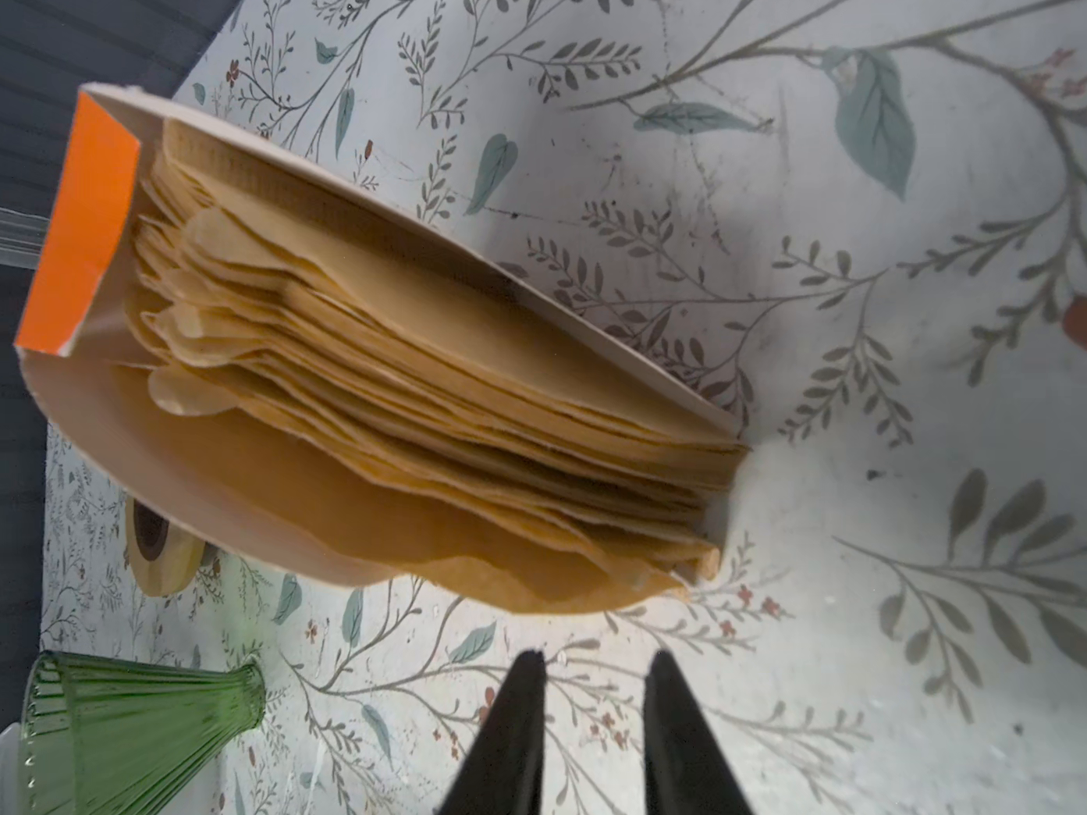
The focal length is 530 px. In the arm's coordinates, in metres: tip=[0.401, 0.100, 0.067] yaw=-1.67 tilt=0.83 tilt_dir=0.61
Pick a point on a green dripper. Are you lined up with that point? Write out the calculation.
Green dripper: at (124, 725)
Going straight down, the gripper lands at: (712, 604)
Offset right in the picture ≈ -0.235 m
Offset up in the picture ≈ -0.067 m
Picture right, in the arm's axes = (cos(yaw), sin(yaw)) = (cos(-1.67), sin(-1.67)) = (-0.099, -0.995)
Picture up, in the arm's axes = (-sin(yaw), cos(yaw)) = (0.995, -0.099)
Move = offset right × picture right + offset up × picture up = -0.235 × (-0.099, -0.995) + (-0.067) × (0.995, -0.099) = (-0.043, 0.240) m
New position = tip + move = (0.401, 0.100) + (-0.043, 0.240) = (0.358, 0.340) m
Distance to move = √((-0.043)² + 0.240²) = 0.244 m
Lined up (within 0.02 m)? 0.244 ≥ 0.02, so no
